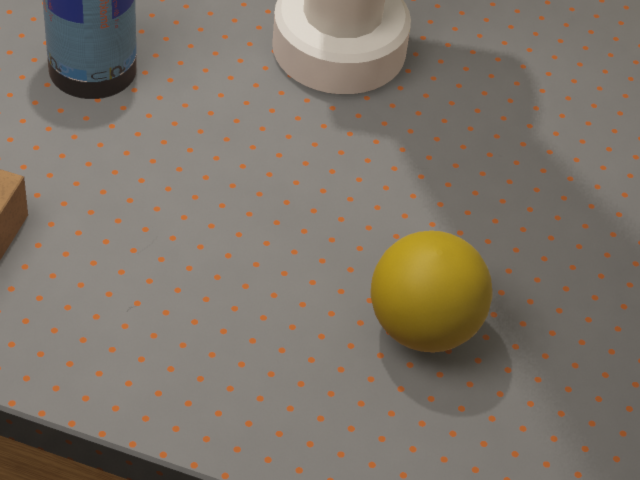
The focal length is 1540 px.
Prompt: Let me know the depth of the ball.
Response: approx. 81.4 cm

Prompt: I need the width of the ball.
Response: approx. 6.5 cm

